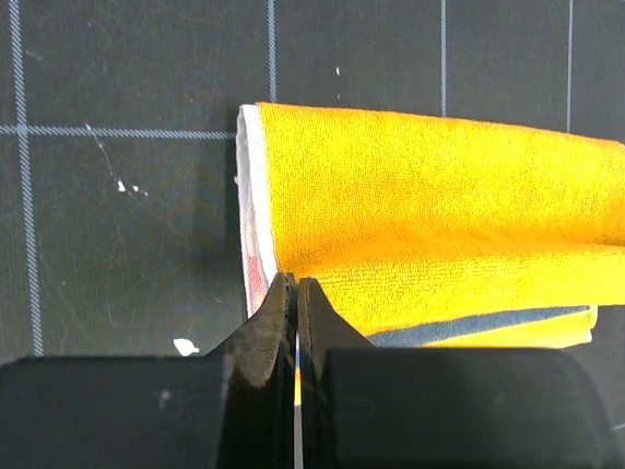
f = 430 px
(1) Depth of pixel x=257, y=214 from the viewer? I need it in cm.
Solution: 17.1cm
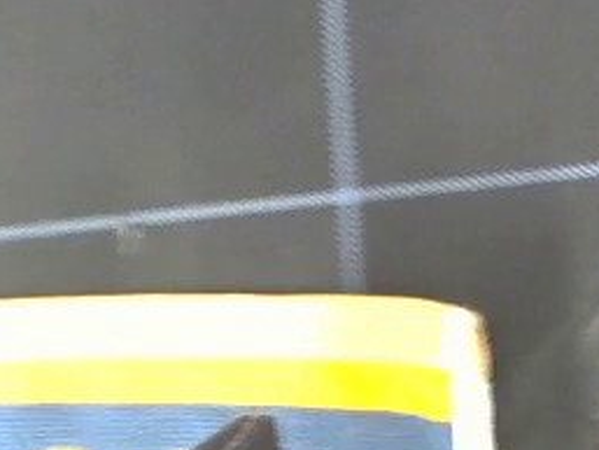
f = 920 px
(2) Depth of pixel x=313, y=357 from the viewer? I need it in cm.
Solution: 20.6cm
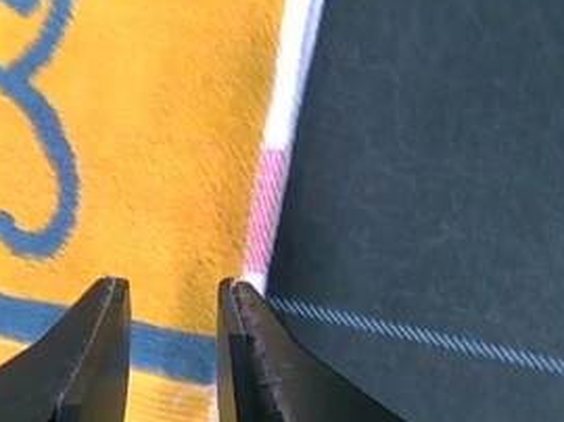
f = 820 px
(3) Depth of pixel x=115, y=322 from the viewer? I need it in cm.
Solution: 12.1cm
